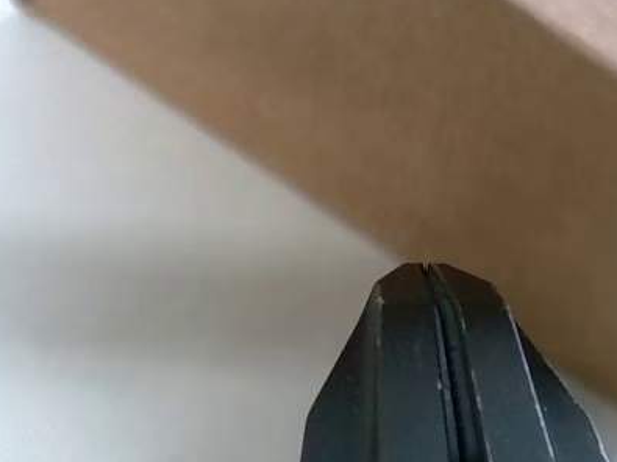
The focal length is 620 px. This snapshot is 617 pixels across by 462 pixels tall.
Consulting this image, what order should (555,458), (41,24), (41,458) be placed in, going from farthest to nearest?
(41,24) → (41,458) → (555,458)

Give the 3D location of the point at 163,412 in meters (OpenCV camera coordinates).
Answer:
(-0.021, 0.027, 0.094)

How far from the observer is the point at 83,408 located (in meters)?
0.094

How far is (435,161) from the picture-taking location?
0.086 meters

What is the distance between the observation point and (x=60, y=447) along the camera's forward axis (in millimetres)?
91

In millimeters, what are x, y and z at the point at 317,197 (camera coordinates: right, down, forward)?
(2, -6, 112)

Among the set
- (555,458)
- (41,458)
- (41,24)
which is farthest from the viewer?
(41,24)

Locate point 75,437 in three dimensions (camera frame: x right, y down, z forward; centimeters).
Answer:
(-3.3, 3.0, 9.2)

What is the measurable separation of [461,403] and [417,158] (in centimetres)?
3.9

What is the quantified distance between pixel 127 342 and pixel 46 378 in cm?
1.2

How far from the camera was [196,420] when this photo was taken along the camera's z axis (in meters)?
0.094

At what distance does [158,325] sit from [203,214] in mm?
21

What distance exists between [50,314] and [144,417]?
2.2cm

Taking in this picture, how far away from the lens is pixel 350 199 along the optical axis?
10.8cm

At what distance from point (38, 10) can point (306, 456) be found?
0.104 metres

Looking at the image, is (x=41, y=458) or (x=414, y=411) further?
(x=41, y=458)

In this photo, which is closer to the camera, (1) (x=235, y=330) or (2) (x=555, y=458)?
(2) (x=555, y=458)

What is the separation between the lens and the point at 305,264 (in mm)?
106

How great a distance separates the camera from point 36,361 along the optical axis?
3.79 inches

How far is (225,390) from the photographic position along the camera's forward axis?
9.6cm

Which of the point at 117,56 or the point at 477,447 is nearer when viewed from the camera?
the point at 477,447

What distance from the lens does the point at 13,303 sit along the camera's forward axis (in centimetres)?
10.0
